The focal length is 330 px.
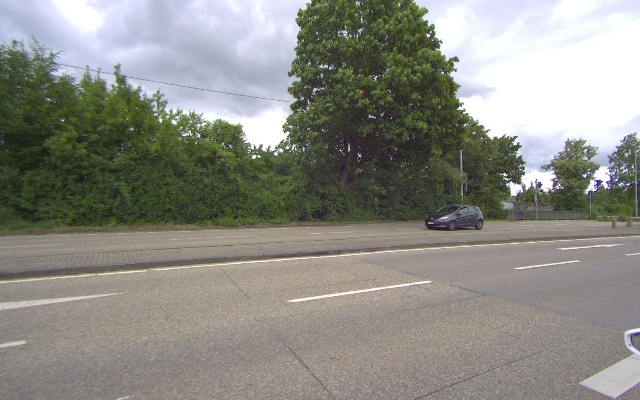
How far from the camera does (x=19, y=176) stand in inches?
541

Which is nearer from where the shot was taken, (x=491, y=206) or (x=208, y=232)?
(x=208, y=232)

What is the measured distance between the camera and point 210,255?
25.7ft

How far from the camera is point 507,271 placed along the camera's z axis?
7.29 m

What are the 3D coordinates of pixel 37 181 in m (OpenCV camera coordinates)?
(-12.04, -0.83, 13.84)

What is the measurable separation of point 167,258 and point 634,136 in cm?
7024

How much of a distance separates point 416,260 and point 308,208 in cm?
1368

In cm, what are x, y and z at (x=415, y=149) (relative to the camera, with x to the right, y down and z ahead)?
(725, -398, 2550)

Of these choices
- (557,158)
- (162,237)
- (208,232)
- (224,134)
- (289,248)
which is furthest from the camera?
(557,158)

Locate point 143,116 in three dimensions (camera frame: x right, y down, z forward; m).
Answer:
(-8.78, -4.08, 16.13)

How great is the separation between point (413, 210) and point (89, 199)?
21.4 metres

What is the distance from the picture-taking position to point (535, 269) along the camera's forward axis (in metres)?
7.55

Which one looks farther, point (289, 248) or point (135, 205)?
point (135, 205)

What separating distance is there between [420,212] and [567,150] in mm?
29289

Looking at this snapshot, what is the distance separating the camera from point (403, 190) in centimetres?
2579

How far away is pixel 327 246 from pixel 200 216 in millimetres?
10304

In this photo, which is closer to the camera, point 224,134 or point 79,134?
point 79,134

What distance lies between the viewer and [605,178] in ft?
168

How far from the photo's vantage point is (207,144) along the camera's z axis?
17.3 m

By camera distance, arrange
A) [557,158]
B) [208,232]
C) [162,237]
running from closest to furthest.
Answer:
[162,237]
[208,232]
[557,158]

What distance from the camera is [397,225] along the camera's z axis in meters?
19.9

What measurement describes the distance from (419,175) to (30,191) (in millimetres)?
24328

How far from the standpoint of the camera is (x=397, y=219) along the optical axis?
24558 mm
